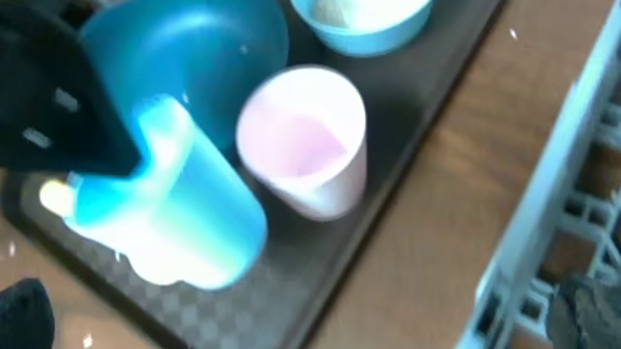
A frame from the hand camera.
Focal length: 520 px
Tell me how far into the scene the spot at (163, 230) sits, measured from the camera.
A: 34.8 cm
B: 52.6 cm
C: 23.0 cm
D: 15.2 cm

C

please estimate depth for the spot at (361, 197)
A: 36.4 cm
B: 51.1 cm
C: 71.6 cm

A

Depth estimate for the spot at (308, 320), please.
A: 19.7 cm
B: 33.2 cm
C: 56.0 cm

B

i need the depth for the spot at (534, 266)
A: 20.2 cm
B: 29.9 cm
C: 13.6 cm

B

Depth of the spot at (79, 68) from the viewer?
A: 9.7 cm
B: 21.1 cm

B

